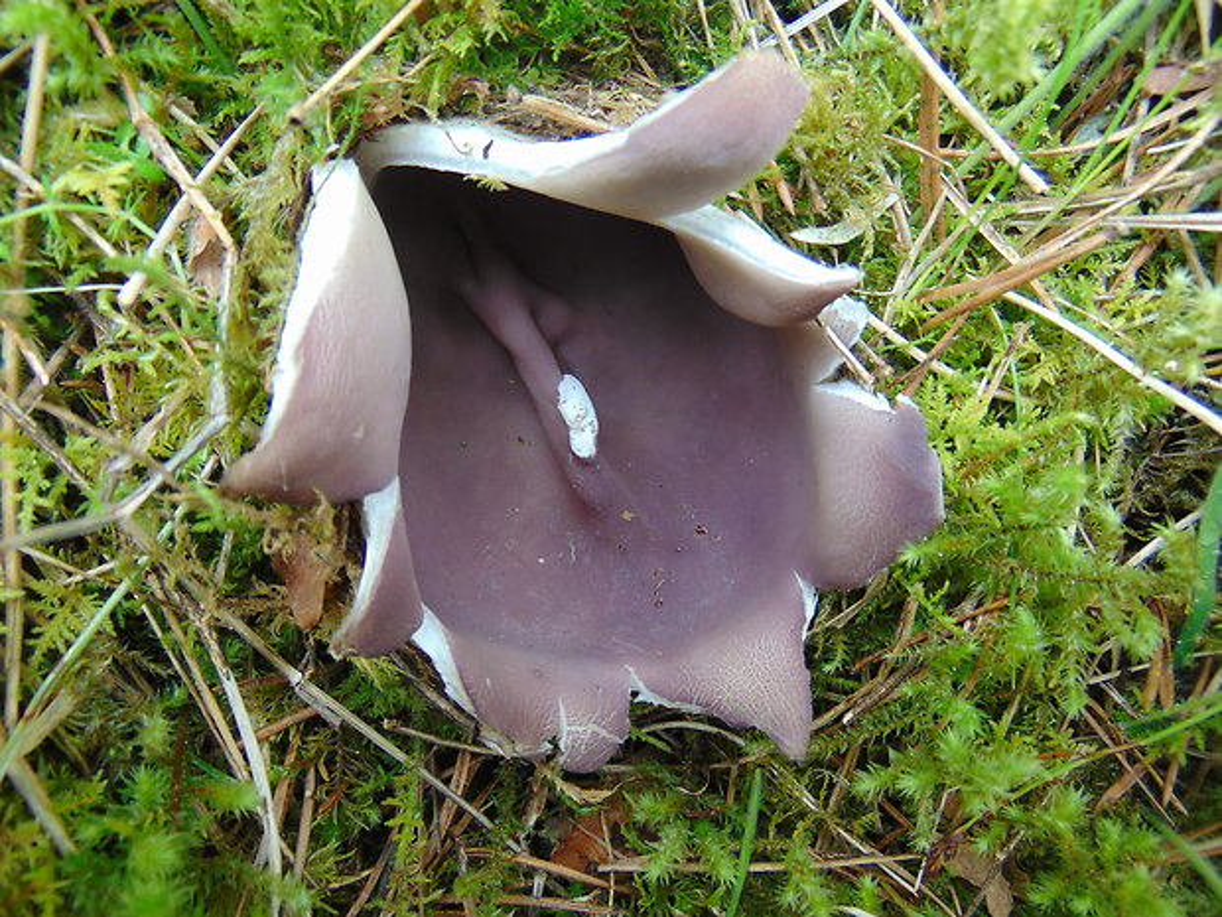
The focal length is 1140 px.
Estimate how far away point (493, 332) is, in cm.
16.6
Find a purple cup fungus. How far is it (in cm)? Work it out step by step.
Location: (586, 421)
Edge pixels: (391, 131), (805, 746)
Apparent size = √((805 − 391)² + (746 − 131)²) = 741 px
Actual size ≈ 10.2 cm
Depth = focal length × actual size ÷ apparent size = 1140 × 10.2 ÷ 741 = 15.7 cm
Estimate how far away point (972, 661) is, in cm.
16.5
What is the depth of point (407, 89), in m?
0.146
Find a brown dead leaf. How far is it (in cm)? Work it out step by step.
Location: (304, 578)
Edge pixels: (300, 533), (308, 630)
Apparent size = √((308 − 300)² + (630 − 533)²) = 97 px
Actual size ≈ 1.2 cm
Depth = focal length × actual size ÷ apparent size = 1140 × 1.2 ÷ 97 = 14.1 cm
